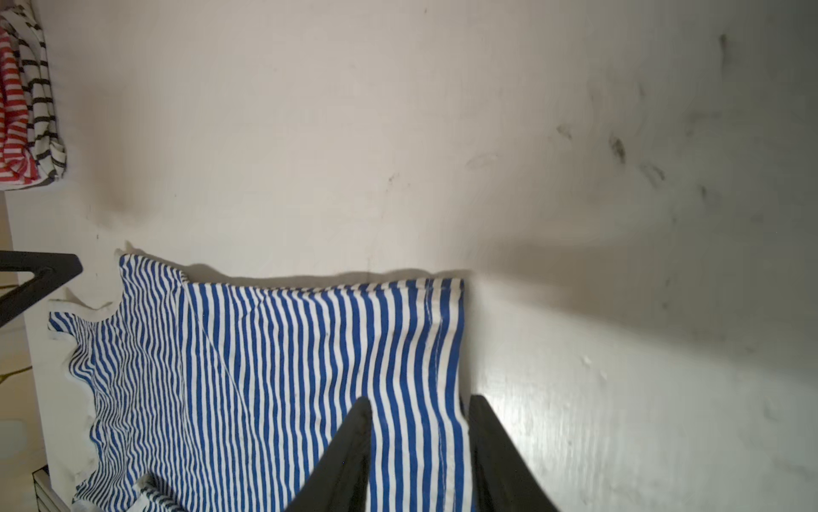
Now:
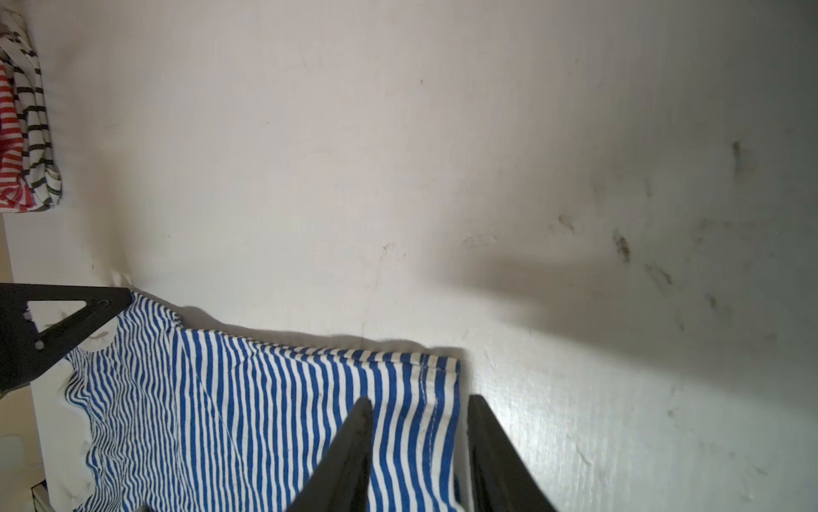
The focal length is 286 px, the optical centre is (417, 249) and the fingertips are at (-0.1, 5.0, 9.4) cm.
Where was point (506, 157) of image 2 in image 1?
[507, 76]
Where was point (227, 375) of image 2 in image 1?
[234, 327]
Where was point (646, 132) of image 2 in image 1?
[639, 36]
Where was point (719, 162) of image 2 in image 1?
[707, 57]
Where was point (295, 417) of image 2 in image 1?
[302, 360]
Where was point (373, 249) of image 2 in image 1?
[379, 182]
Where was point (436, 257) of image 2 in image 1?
[439, 182]
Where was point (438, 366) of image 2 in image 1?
[443, 285]
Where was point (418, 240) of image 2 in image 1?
[422, 168]
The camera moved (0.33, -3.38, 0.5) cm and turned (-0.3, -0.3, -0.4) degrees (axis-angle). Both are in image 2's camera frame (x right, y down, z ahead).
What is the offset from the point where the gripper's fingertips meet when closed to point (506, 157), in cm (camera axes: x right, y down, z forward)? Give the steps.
Same point in image 1: (507, 76)
Lens distortion: small
Corrected for the turn = (507, 76) rotated by (0.3, 0.3, 0.4) degrees = (510, 74)
Disparity in y = 74 - 157 = -83 px
Pixels from centre = 74 - 249 = -175 px
Depth = (focal length * move down - pixels from centre * move ahead) / disparity = (286 * (-3.38) - (-175) * 0.5) / (-83) = (-966.68 - (-87.5)) / (-83) = -879.18 / (-83) = 10.6 cm
Right of the camera ~ 3.3 cm
Down from the camera ~ -3.2 cm
From the fingertips = (right, down, depth) - fingertips = (3.3, -3.2, 10.6) - (-0.1, 5.0, 9.4) = (3.4, -8.2, 1.2) cm
Is that point where the fingertips would close? no
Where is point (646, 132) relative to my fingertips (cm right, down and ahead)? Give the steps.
Same point in image 1: (639, 36)
Lens distortion: small, but non-square pixels can throw off triangulation
Depth ~ 9.4 cm
Right of the camera ~ 7.5 cm
Down from the camera ~ -3.6 cm
From the fingertips = (right, down, depth) - fingertips = (7.5, -3.6, 9.4) - (-0.1, 5.0, 9.4) = (7.6, -8.6, 0.0) cm
Is that point where the fingertips would close? no
